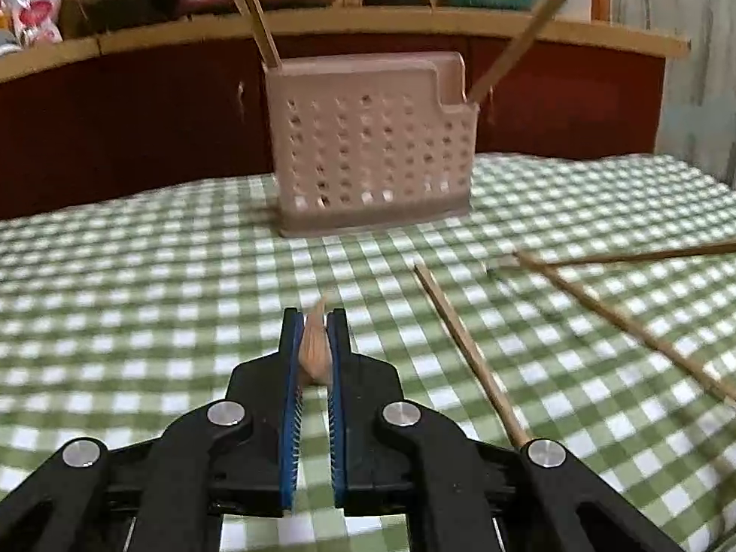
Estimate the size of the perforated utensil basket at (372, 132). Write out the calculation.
Actual size ≈ 14.7 cm
Edges: (367, 55), (384, 226)
Apparent size = √((384 - 367)² + (226 - 55)²) = 172 px
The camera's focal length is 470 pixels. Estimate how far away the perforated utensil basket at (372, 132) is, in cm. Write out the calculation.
Distance = focal length · actual size / apparent size = 470 · 14.7 / 172 = 40.2 cm
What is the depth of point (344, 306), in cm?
31.0
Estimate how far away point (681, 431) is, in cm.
17.0
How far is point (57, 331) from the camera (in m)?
0.286
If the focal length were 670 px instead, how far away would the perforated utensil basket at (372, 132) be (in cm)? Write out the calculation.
Distance = focal length · actual size / apparent size = 670 · 14.7 / 172 = 57.3 cm
